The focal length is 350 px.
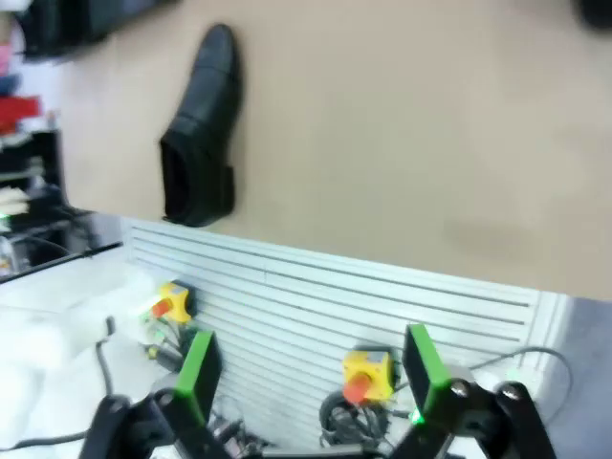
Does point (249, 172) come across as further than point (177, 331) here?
No

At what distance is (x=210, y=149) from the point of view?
405 mm

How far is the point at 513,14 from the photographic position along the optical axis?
247mm

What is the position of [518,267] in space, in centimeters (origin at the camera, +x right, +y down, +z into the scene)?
(22.1, 3.1, 31.2)

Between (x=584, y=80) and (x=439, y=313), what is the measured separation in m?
0.391

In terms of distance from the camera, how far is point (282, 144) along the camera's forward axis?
0.420m

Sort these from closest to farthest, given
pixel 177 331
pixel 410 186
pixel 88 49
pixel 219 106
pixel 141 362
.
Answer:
pixel 410 186, pixel 219 106, pixel 88 49, pixel 177 331, pixel 141 362

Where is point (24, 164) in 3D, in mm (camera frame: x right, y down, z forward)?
(-1504, -387, 1394)

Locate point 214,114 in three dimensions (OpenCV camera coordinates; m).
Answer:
(-0.111, -0.151, 0.399)

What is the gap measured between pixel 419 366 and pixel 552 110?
0.295 m

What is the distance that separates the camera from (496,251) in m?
0.322

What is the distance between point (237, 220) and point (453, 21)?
14.83 inches

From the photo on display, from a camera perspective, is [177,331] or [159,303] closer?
[159,303]

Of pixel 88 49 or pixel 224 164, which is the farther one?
pixel 88 49

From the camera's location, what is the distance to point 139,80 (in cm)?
53.2

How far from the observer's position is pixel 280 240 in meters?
0.459

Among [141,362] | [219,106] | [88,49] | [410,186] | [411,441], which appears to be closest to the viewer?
[411,441]

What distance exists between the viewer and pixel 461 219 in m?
0.334

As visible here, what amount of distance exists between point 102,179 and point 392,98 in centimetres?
62.8

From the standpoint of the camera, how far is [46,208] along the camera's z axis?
2.533 meters

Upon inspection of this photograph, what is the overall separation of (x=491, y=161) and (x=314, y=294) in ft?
1.320

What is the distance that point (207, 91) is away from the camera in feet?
1.283

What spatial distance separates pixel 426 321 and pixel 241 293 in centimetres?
38.4
